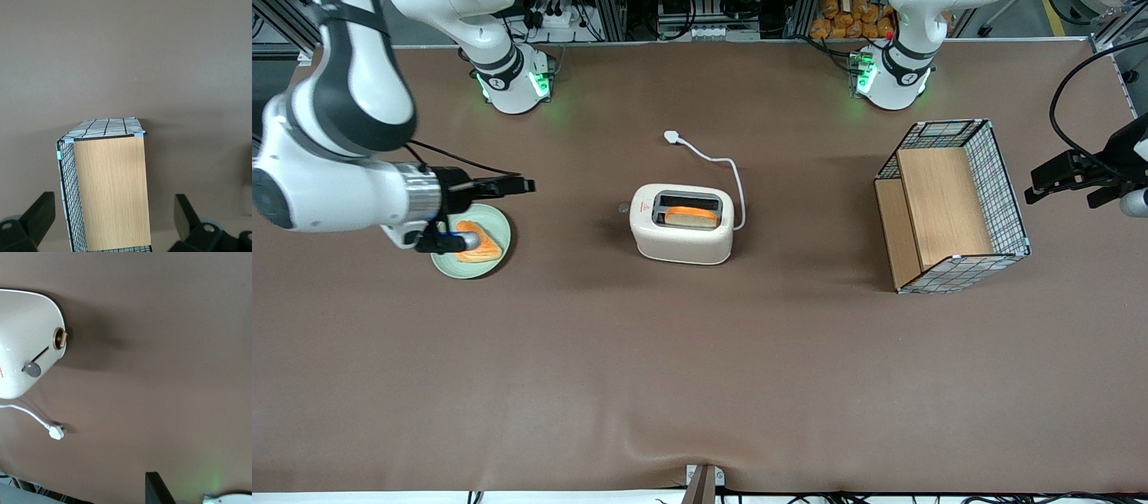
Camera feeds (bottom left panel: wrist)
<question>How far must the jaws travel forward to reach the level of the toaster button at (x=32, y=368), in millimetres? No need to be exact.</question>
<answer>207</answer>
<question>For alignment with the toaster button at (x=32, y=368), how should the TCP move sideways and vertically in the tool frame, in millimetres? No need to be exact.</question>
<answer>left 73, then up 51</answer>
